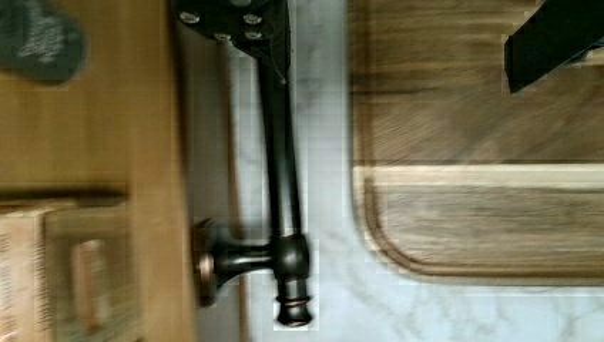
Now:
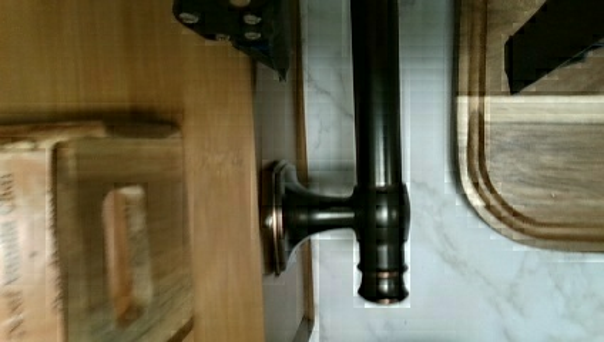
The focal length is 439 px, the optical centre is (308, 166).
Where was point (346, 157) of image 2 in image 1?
hidden
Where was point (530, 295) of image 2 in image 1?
[424, 322]
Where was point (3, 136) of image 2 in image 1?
[5, 207]
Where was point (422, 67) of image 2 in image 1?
[329, 142]
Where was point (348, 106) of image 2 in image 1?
hidden
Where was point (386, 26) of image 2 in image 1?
[286, 119]
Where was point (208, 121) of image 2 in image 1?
[151, 192]
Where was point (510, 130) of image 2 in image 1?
[394, 191]
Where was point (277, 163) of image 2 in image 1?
[208, 220]
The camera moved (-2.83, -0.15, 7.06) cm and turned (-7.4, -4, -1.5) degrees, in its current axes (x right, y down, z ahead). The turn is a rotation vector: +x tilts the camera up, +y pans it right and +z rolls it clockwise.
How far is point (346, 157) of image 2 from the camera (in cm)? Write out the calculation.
Match in image 1: hidden, so can't triangulate
Depth by eye ≈ 28.5 cm
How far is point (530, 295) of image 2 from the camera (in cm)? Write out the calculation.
Match in image 1: (424, 322)
Lens distortion: small
Without the rotation = (424, 322) rotated by (7.4, 4, 1.5) degrees = (449, 266)
Shift in x = 449 - 530 = -81 px
Pixels from centre = 449 - 308 = 141 px
Depth = (focal length * move right - pixels from centre * move ahead) / shift = (439 * (-2.83) - 141 * 7.06) / (-81) = (-1242.37 - 995.46) / (-81) = -2237.83 / (-81) = 27.6 cm
